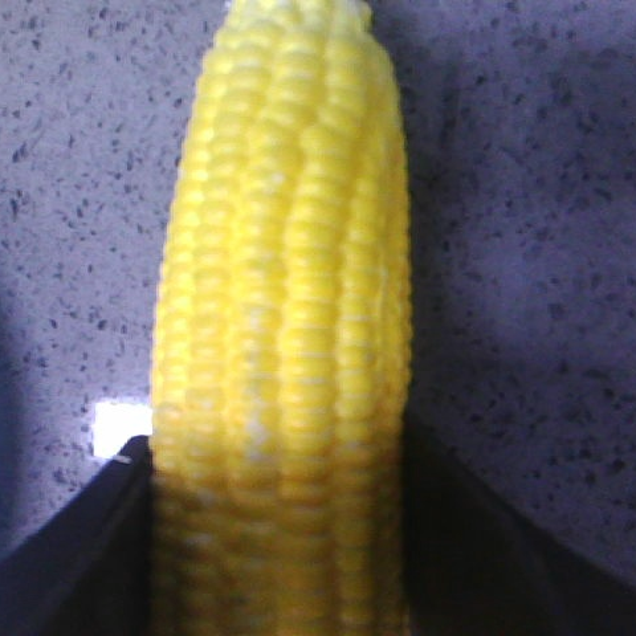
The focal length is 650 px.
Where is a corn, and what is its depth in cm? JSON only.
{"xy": [281, 334], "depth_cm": 9.4}
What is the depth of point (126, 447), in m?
0.104
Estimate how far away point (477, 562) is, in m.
0.081
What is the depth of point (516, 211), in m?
0.136
